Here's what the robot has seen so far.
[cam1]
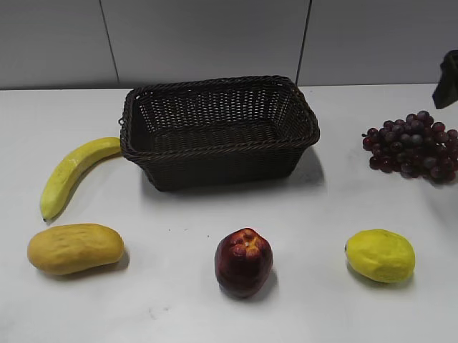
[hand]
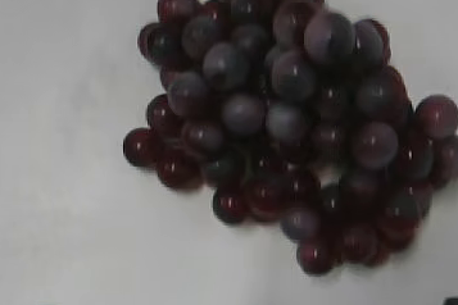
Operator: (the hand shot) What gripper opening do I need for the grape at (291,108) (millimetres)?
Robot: 16 mm.
